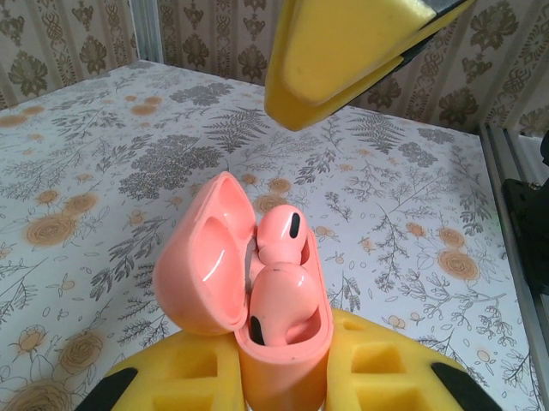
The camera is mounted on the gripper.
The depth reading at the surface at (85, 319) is 25.1 cm.
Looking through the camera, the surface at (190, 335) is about 7.2 cm away.
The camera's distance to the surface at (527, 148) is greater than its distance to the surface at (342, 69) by 46.4 cm.
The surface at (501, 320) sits 28.4 cm from the camera.
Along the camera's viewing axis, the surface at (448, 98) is 61.7 cm out.
